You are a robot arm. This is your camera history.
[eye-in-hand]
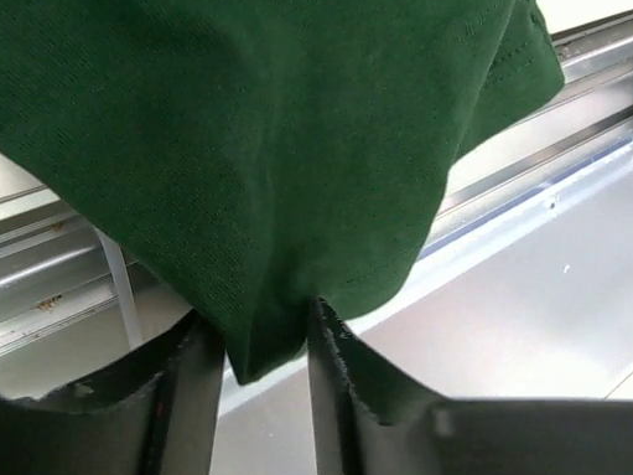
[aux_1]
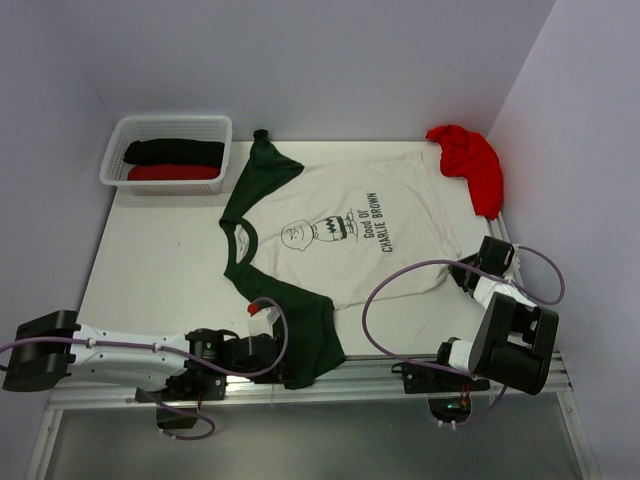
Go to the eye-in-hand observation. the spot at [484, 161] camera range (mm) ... 209
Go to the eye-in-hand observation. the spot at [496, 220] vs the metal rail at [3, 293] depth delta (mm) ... 126
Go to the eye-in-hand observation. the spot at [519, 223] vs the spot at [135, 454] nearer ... spot at [135, 454]
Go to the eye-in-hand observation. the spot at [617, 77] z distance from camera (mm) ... 245
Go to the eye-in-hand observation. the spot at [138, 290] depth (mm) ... 131
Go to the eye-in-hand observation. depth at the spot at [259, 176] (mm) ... 122
